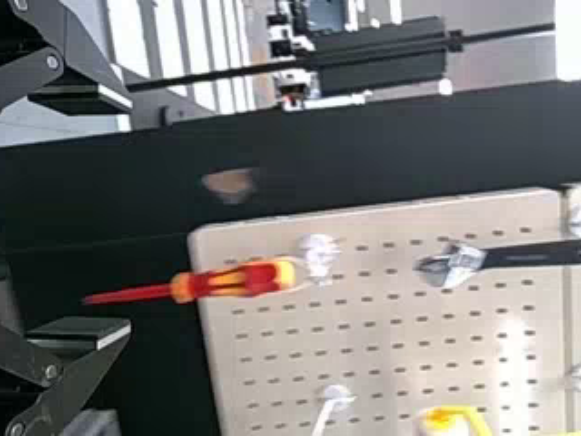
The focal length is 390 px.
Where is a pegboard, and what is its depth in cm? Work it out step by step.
Pixel: (423, 347)
Endpoints: (204, 328), (561, 310)
Span in the image = √((561 - 204)² + (328 - 310)²) = 357 px
True span ≈ 41.5 cm
Depth = focal length × true span / span in the image = 390 × 41.5 / 357 = 45.3 cm
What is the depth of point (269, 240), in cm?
46.5
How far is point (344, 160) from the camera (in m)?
0.500
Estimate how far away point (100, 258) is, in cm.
53.7
